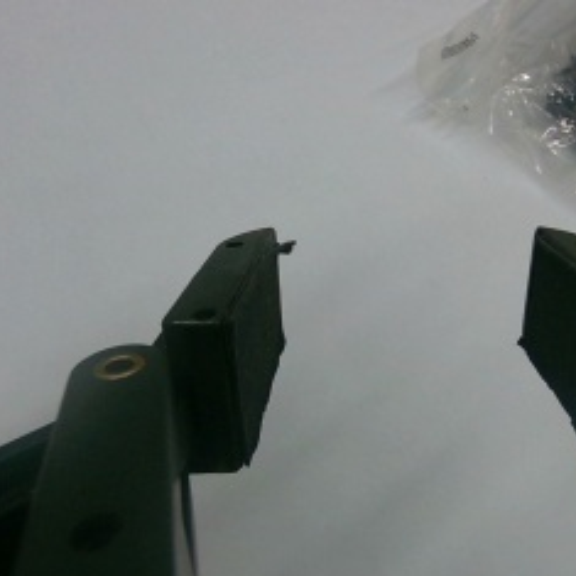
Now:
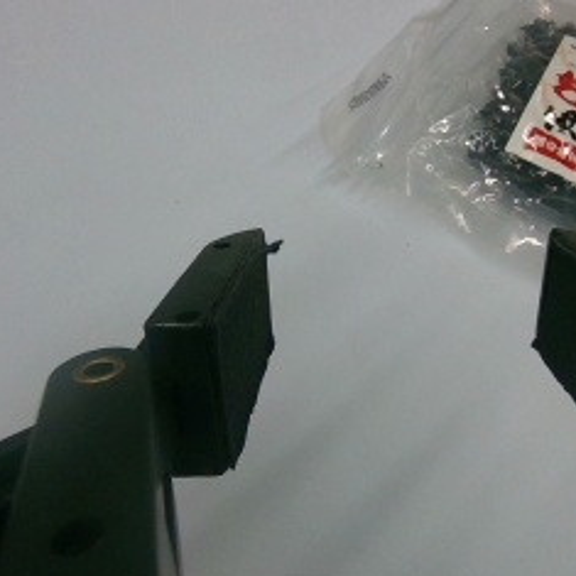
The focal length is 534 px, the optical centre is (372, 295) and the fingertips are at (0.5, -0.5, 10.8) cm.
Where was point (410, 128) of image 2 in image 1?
[495, 78]
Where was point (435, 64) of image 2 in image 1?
[520, 28]
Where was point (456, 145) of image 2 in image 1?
[536, 95]
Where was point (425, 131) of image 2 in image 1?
[509, 80]
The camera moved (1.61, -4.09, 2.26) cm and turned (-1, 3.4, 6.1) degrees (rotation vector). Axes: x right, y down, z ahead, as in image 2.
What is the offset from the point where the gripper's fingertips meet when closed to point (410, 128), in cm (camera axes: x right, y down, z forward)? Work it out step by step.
Match in image 1: (495, 78)
Lens distortion: small
With the camera's turn undone = (495, 78) rotated by (1, -3.4, -6.1) degrees = (439, 59)
Parallax in y = 59 - 128 = -69 px
Pixels from centre = 59 - 295 = -236 px
Depth = (focal length × move down - pixels from centre × move ahead) / parallax = (534 × (-4.09) - (-236) × 2.26) / (-69) = (-2184.06 - (-533.36)) / (-69) = -1650.7 / (-69) = 23.9 cm
Right of the camera = (x - centre x) × depth / focal length = (410 - 372) × 23.9 / 534 = 1.7 cm
Down from the camera = (y - centre y) × depth / focal length = (128 - 295) × 23.9 / 534 = -7.5 cm
From the fingertips = (right, down, depth) - fingertips = (1.7, -7.5, 23.9) - (0.5, -0.5, 10.8) = (1.2, -7.0, 13.1) cm
Between the fingers? no
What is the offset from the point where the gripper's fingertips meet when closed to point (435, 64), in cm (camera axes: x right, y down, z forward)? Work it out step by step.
Match in image 1: (520, 28)
Lens distortion: small
With the camera's turn undone = (520, 28) rotated by (1, -3.4, -6.1) degrees = (458, 7)
Parallax in y = 7 - 64 = -57 px
Pixels from centre = 7 - 295 = -288 px
Depth = (focal length × move down - pixels from centre × move ahead) / parallax = (534 × (-4.09) - (-288) × 2.26) / (-57) = (-2184.06 - (-650.88)) / (-57) = -1533.18 / (-57) = 26.9 cm
Right of the camera = (x - centre x) × depth / focal length = (435 - 372) × 26.9 / 534 = 3.2 cm
Down from the camera = (y - centre y) × depth / focal length = (64 - 295) × 26.9 / 534 = -11.6 cm
From the fingertips = (right, down, depth) - fingertips = (3.2, -11.6, 26.9) - (0.5, -0.5, 10.8) = (2.7, -11.1, 16.1) cm
Between the fingers? no
